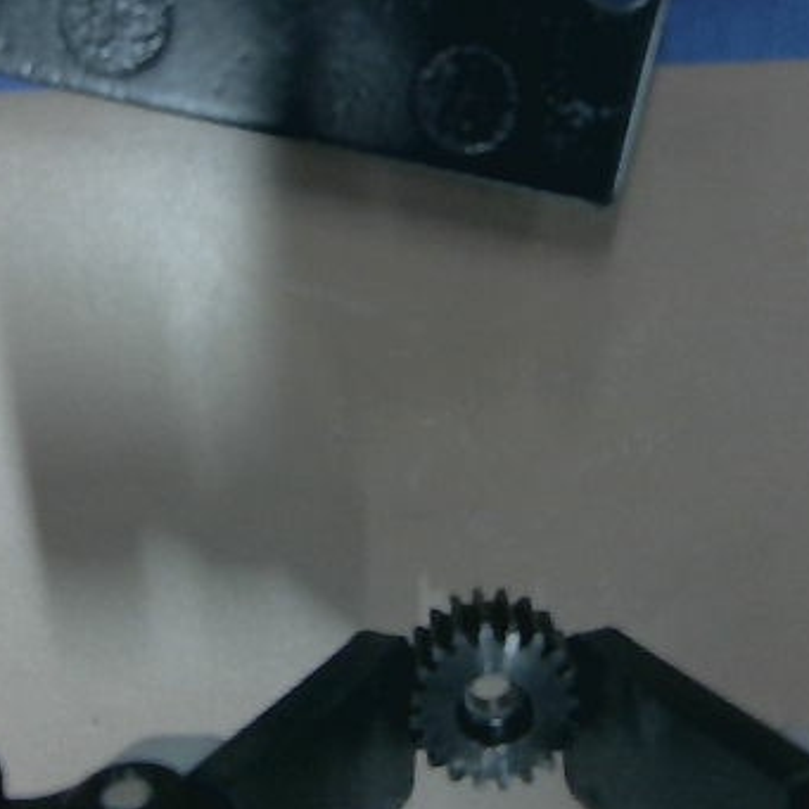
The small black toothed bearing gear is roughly 18 mm across.
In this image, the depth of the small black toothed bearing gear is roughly 128 mm.
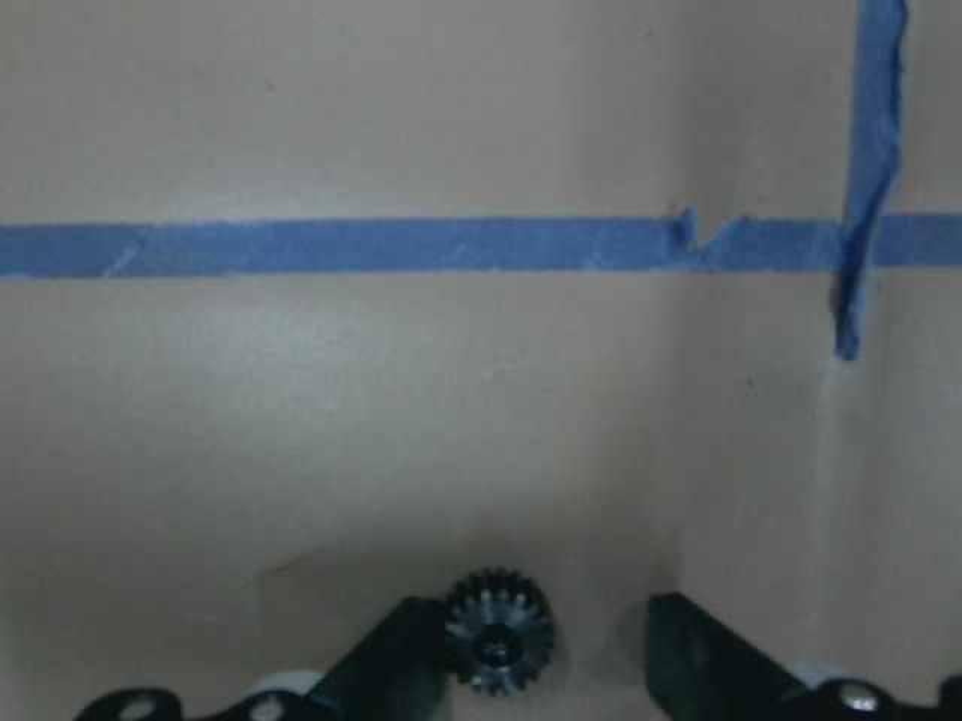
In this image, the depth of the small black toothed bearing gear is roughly 137 mm.
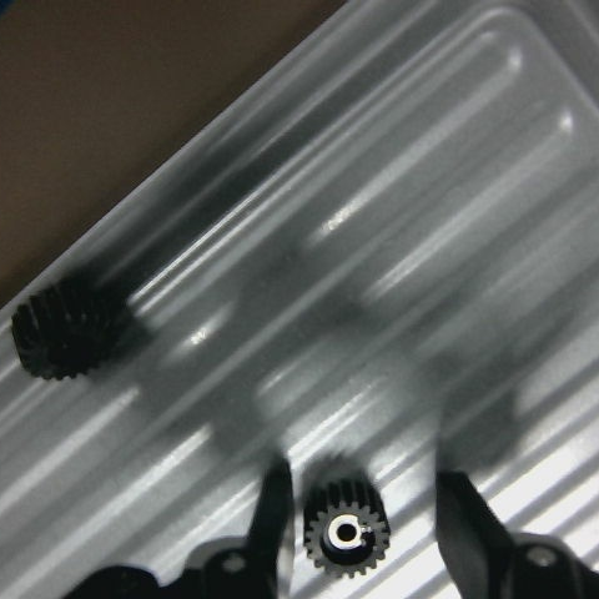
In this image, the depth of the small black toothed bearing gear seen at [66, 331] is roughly 131 mm.
